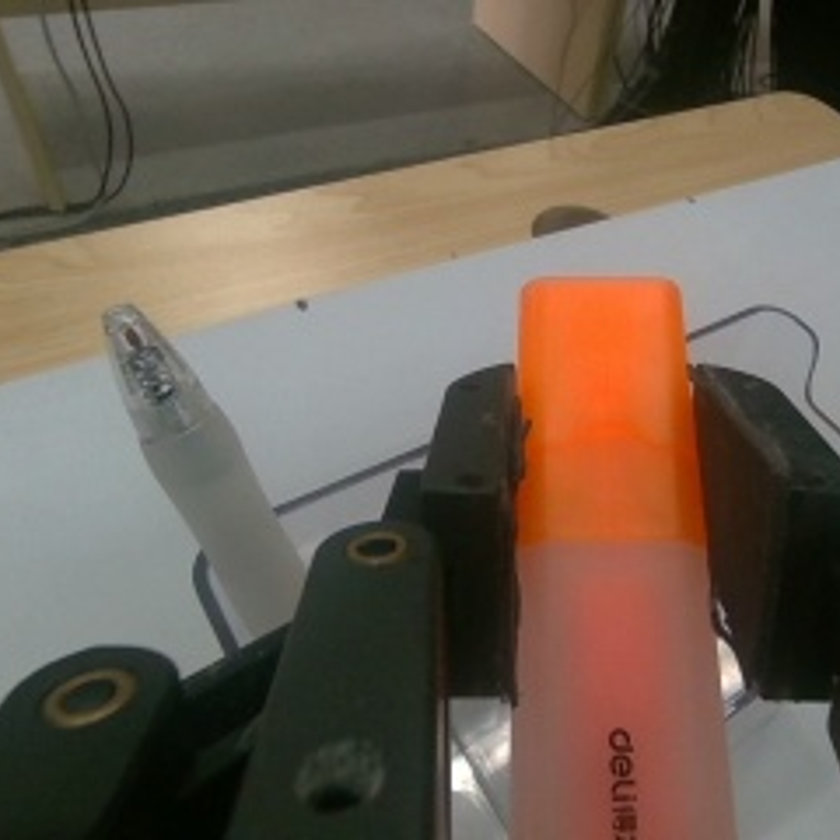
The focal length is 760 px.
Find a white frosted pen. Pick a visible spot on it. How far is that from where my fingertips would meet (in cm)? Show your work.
Where the fingertips would meet: at (597, 463), depth ≈ 11.2 cm
White frosted pen: at (194, 470), depth ≈ 9.6 cm
Forward = object depth − fingertip depth = 9.6 − 11.2 = -1.6 cm
Right of the fingertips ≈ -5.3 cm
Down from the fingertips ≈ 0.0 cm
Distance = √(forward² + right² + down²) = √((-1.6)² + (-5.3)² + 0.0²) = 5.5 cm
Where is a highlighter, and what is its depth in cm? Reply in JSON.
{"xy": [600, 526], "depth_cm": 8.1}
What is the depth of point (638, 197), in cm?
41.2
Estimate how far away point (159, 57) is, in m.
1.819
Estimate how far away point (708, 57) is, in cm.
138.7
